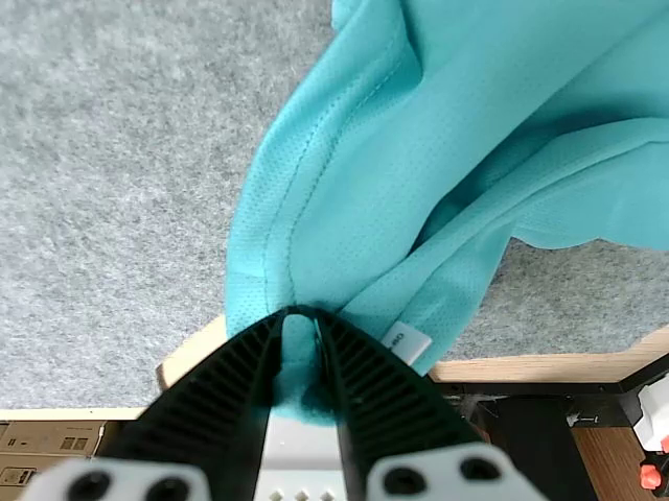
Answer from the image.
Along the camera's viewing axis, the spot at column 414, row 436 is 85 millimeters out.
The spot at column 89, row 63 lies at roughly 146 millimeters from the camera.
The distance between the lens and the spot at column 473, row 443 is 82 millimeters.
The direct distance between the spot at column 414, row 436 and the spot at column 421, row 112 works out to 78 millimeters.
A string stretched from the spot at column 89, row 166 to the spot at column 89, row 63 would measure 38 millimeters.
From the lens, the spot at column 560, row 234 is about 167 millimeters away.
